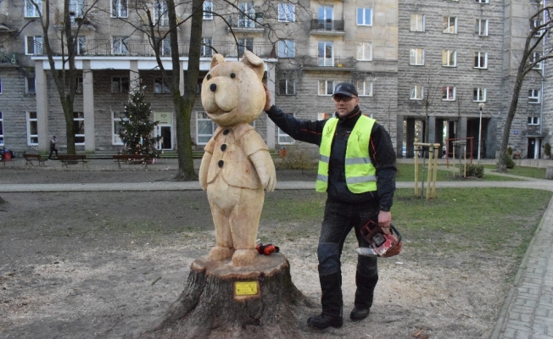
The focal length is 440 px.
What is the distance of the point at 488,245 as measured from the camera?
7.26m

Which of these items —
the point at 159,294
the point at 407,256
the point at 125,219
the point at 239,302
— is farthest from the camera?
the point at 125,219

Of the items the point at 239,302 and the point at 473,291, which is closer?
the point at 239,302

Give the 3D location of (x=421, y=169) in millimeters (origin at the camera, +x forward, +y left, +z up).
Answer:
(22562, -7399, 22)

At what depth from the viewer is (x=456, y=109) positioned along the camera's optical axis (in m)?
35.4

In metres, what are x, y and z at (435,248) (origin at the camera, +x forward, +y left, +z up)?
(7.04, -2.54, -1.27)

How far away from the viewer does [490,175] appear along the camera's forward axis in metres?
20.4

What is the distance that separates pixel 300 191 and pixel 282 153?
6.36m

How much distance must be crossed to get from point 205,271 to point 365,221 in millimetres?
1476

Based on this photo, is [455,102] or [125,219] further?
[455,102]

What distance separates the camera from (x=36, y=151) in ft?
102

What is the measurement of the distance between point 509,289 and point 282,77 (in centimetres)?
2809

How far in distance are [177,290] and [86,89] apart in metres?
28.0

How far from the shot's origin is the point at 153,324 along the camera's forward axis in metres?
4.09

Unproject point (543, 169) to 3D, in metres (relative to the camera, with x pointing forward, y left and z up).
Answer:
(24.61, -14.89, -0.02)

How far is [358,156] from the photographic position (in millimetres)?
3855

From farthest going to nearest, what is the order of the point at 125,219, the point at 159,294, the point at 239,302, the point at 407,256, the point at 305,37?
the point at 305,37
the point at 125,219
the point at 407,256
the point at 159,294
the point at 239,302

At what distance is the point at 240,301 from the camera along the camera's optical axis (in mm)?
3727

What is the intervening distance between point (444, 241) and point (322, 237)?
438 cm

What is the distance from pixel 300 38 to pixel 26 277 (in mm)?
28869

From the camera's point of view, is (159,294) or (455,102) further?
(455,102)

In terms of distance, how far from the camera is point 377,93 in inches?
1288

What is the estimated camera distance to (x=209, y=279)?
382 cm
